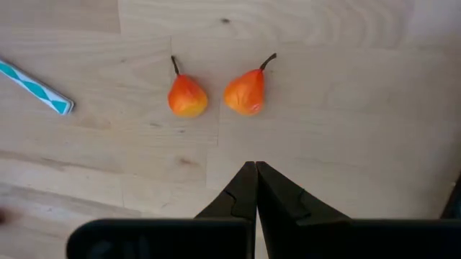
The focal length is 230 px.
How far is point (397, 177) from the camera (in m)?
0.191
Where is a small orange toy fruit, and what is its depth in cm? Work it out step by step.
Position in the image: (188, 100)
Endpoints: (168, 100), (192, 79)
Size in the image = √((192 − 168)² + (100 − 79)²) = 32 px
Actual size ≈ 2.6 cm
Distance from the camera = focal length × actual size / size in the image = 230 × 2.6 / 32 = 18.7 cm
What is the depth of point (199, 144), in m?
0.223
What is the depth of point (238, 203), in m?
0.064
